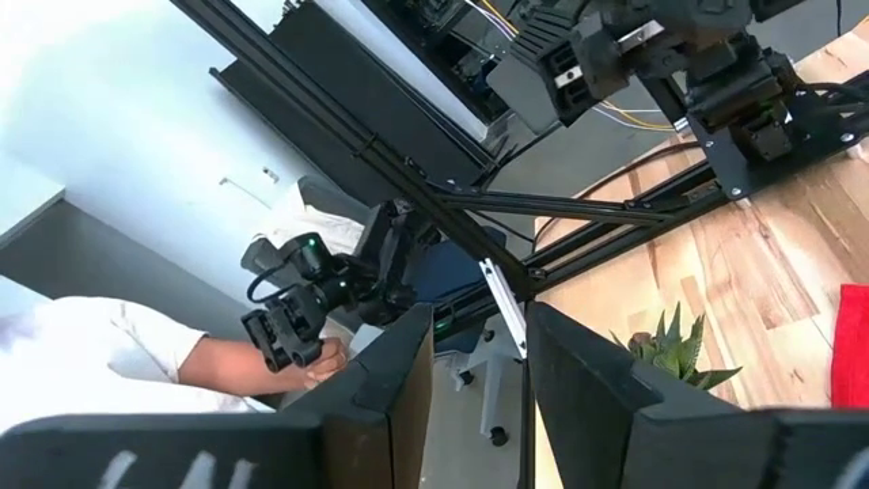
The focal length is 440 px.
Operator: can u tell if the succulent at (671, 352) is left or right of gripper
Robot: Right
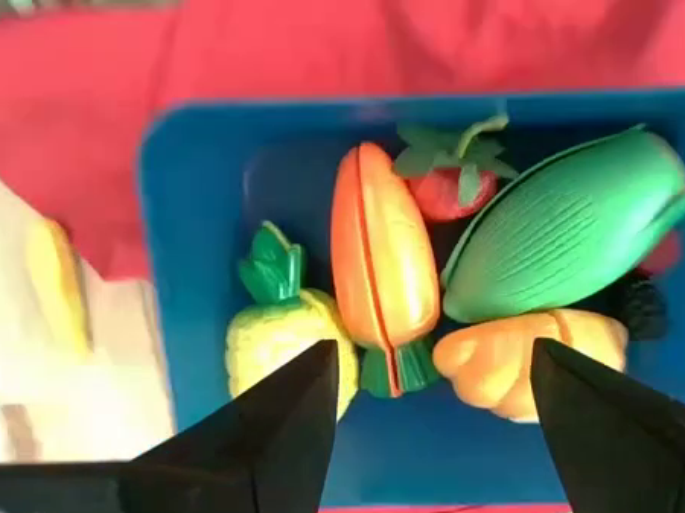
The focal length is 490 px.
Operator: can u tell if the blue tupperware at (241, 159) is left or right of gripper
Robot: Left
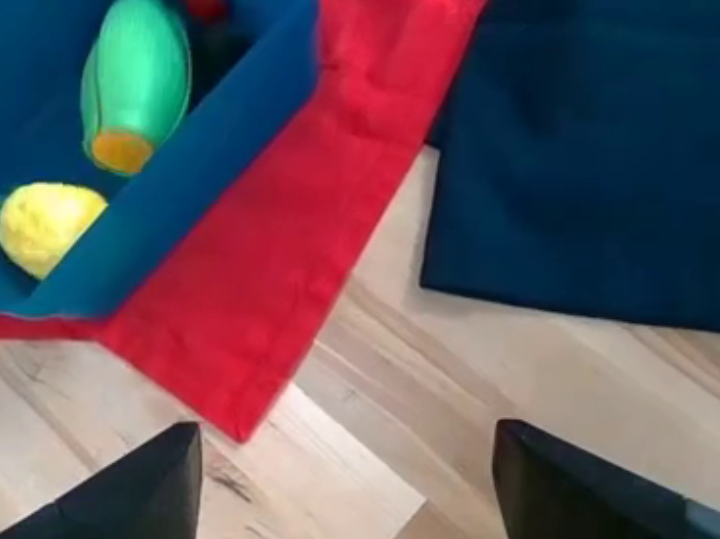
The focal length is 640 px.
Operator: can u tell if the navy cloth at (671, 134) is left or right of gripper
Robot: Right
